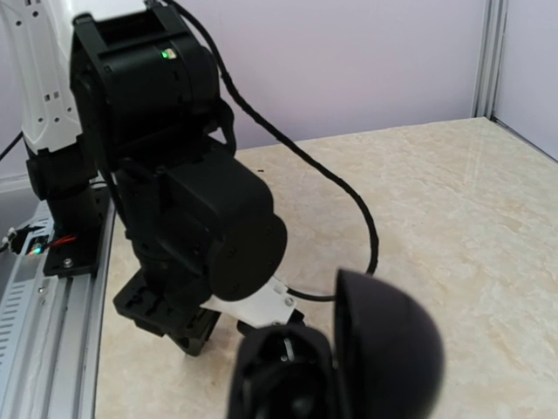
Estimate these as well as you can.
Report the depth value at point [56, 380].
380 millimetres
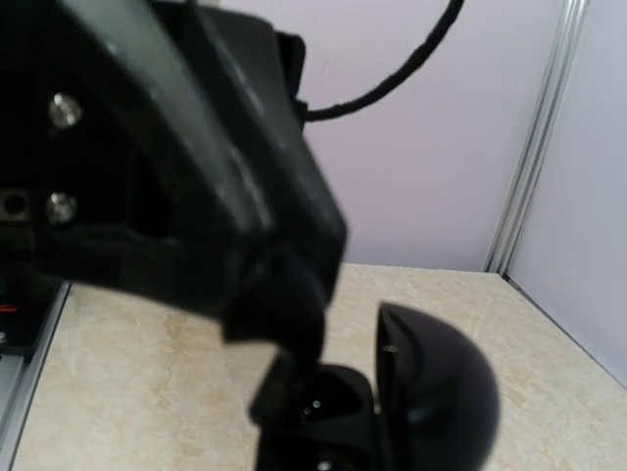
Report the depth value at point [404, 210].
854 millimetres
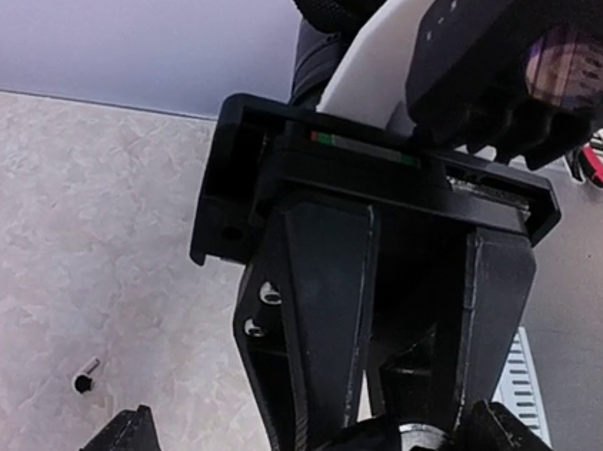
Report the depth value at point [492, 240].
112 millimetres
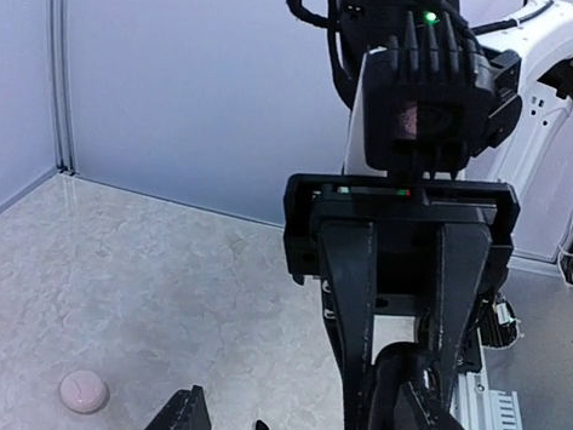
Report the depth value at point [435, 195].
169 millimetres
